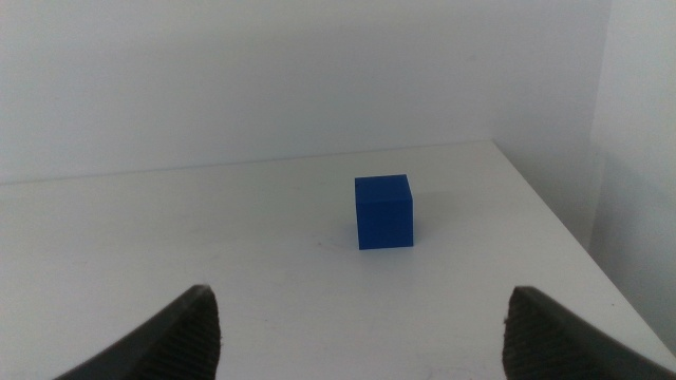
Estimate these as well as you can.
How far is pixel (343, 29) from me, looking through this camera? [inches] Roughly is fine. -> 23 inches
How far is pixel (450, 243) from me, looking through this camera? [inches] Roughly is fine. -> 18 inches
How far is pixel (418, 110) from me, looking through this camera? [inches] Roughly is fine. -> 26 inches
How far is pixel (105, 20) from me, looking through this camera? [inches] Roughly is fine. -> 23 inches
